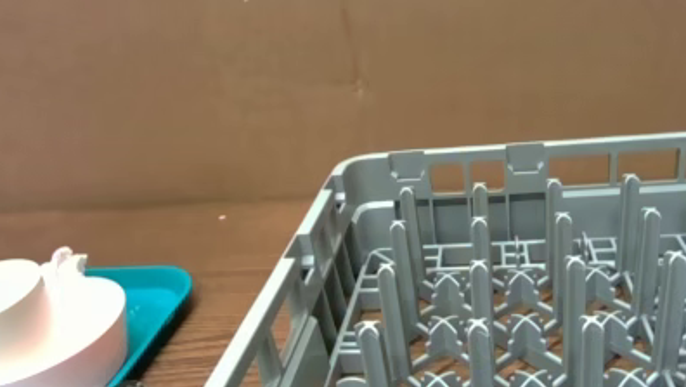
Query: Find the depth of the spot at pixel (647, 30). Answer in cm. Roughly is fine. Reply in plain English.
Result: 50 centimeters from the camera.
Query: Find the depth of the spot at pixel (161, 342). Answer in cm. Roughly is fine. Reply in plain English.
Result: 46 centimeters from the camera.
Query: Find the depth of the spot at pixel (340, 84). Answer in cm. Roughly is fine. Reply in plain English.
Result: 60 centimeters from the camera.
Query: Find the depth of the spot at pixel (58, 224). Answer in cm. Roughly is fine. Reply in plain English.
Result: 73 centimeters from the camera.
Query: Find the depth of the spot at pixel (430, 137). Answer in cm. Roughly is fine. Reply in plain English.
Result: 60 centimeters from the camera.
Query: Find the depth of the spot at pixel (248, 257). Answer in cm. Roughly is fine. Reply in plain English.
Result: 57 centimeters from the camera.
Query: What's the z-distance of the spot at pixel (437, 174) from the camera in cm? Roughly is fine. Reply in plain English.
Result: Somewhere near 47 centimeters.
